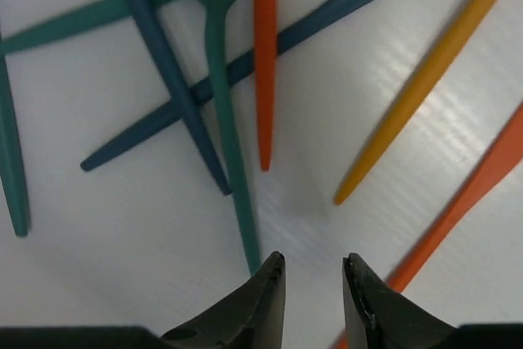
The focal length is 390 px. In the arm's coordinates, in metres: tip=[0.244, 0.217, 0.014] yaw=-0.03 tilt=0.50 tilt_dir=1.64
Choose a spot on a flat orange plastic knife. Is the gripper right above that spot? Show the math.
Flat orange plastic knife: at (491, 164)
Spot straight below the gripper: (317, 231)
Error right in the image ≈ 0.073 m
Error up in the image ≈ 0.031 m
Image right, in the arm's axes = (cos(yaw), sin(yaw)) = (cos(-0.03), sin(-0.03)) = (1.000, -0.030)
Image up, in the arm's axes = (-sin(yaw), cos(yaw)) = (0.030, 1.000)
Move = error right * image right + error up * image up = 0.073 * (1.000, -0.030) + 0.031 * (0.030, 1.000) = (0.074, 0.029) m
Goal = tip + move = (0.244, 0.217) + (0.074, 0.029) = (0.318, 0.246) m
Distance to move = sqrt(0.074^2 + 0.029^2) = 0.079 m
Lined up (within 0.02 m)? 0.079 >= 0.02, so no
